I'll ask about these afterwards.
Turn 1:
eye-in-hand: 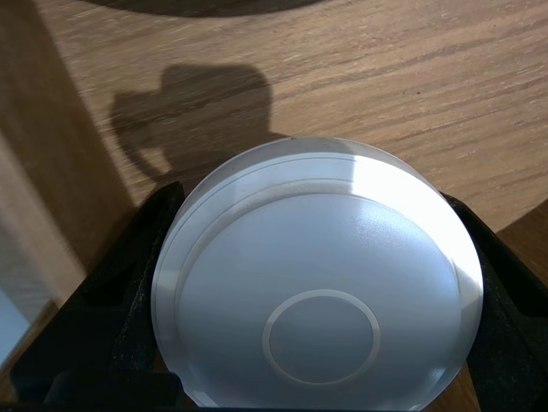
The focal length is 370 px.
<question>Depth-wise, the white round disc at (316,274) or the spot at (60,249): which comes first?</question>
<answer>white round disc at (316,274)</answer>
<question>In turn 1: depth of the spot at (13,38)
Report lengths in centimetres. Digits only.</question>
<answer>13.0</answer>
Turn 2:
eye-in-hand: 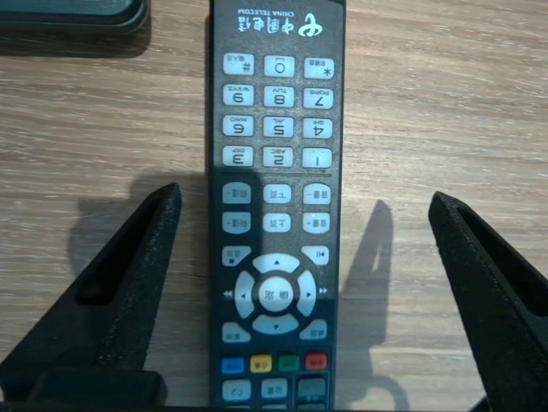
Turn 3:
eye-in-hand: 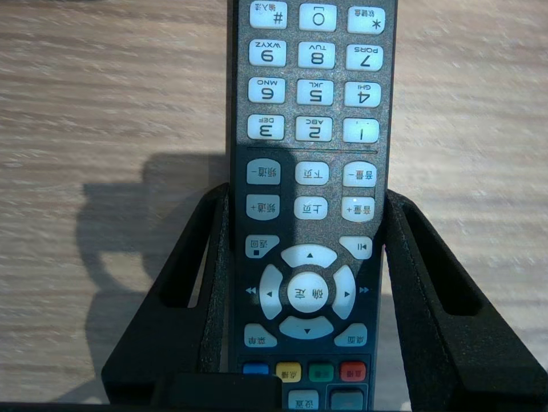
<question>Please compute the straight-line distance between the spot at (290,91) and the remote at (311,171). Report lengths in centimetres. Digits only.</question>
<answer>2.8</answer>
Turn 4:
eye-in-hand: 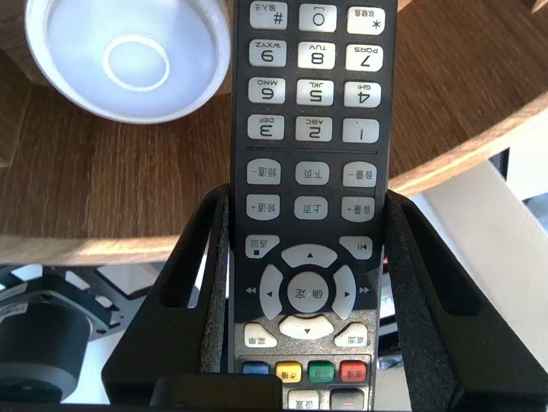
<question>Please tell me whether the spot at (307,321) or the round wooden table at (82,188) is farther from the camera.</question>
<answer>round wooden table at (82,188)</answer>
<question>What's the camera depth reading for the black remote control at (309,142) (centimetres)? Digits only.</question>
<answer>11.0</answer>
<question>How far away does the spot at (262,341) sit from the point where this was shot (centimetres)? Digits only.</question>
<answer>11.2</answer>
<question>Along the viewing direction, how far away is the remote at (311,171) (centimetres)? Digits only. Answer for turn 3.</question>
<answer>12.8</answer>
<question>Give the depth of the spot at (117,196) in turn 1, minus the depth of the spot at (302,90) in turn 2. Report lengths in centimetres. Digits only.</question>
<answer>3.9</answer>
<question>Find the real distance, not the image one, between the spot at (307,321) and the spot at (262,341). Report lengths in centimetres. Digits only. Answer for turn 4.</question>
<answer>1.5</answer>
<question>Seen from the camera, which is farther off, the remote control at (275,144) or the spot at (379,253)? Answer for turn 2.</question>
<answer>spot at (379,253)</answer>
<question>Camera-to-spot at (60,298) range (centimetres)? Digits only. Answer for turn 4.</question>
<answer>35.6</answer>
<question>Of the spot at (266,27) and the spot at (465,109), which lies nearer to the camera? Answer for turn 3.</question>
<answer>spot at (266,27)</answer>
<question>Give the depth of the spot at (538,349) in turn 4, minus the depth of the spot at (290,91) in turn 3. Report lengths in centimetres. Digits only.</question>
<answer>2.6</answer>
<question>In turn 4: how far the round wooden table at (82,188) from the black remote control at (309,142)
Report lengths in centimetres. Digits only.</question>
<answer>13.4</answer>
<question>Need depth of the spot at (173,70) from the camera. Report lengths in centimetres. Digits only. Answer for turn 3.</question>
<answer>12.9</answer>
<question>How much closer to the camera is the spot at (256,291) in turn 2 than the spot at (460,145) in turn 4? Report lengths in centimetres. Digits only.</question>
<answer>3.8</answer>
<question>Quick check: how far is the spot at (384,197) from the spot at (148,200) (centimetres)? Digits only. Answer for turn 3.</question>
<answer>8.2</answer>
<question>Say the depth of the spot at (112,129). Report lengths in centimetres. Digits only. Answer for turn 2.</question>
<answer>14.9</answer>
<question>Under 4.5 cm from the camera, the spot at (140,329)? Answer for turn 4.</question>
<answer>no</answer>
